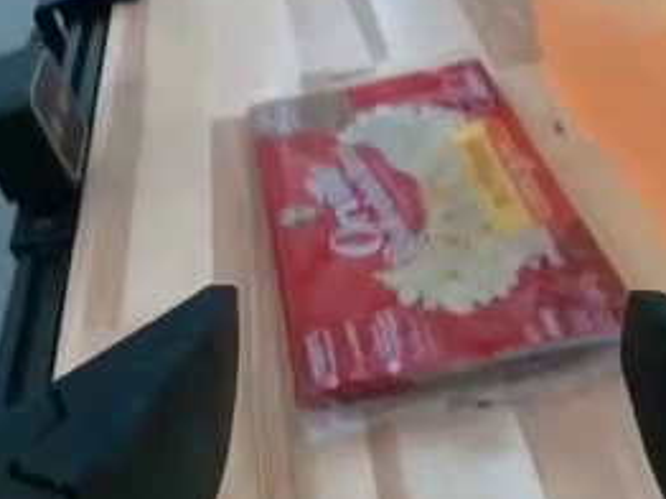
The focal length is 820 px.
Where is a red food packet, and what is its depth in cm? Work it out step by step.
Pixel: (448, 278)
Edges: (279, 259), (565, 198)
Size in pixels = √((565 − 279)² + (259 − 198)²) = 292 px
Real size ≈ 10.1 cm
Distance = focal length × real size ÷ size in pixels = 820 × 10.1 ÷ 292 = 28.4 cm
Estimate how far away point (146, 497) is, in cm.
7.3
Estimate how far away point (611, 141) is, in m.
0.33
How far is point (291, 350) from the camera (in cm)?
25.4
